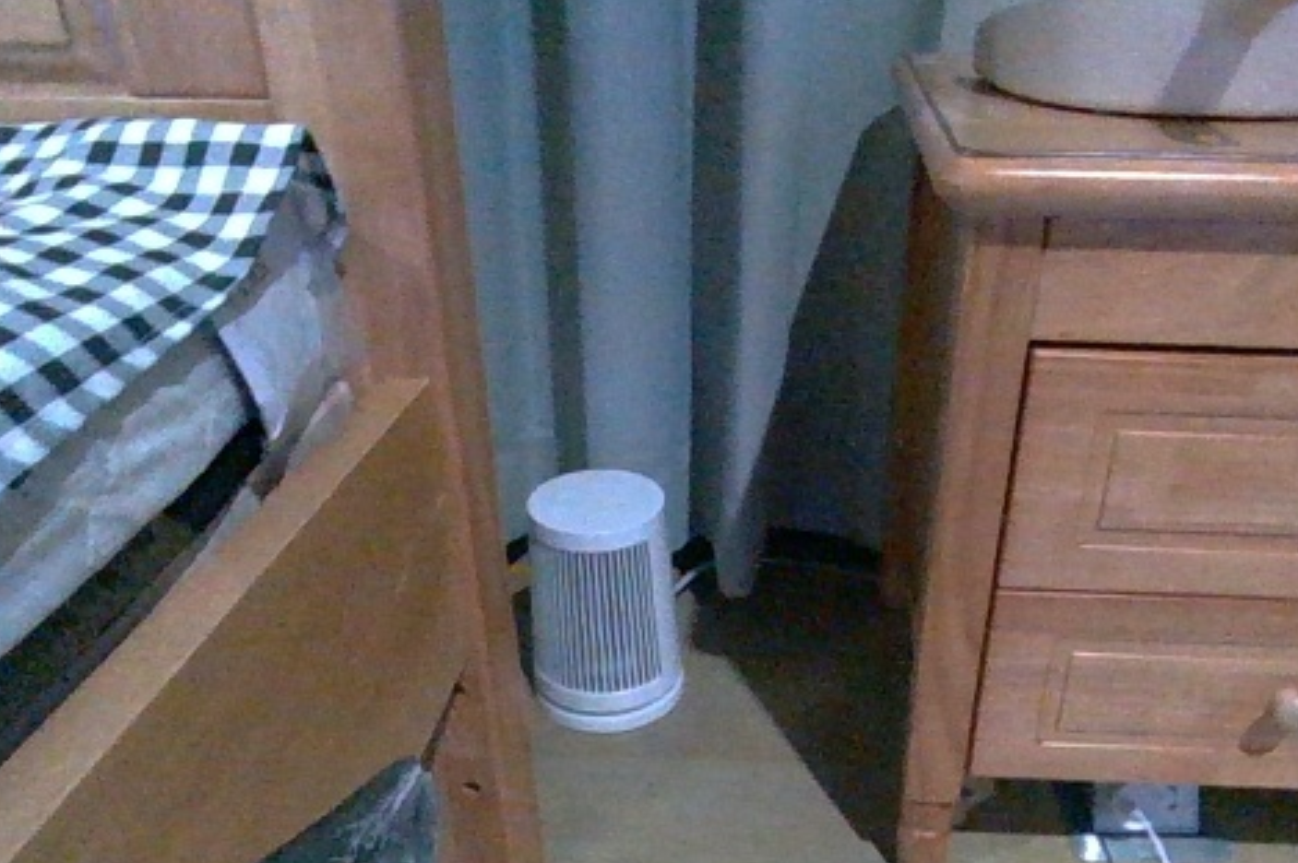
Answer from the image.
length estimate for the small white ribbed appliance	22.0 cm
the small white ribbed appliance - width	11.6 cm
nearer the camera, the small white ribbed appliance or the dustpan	The dustpan
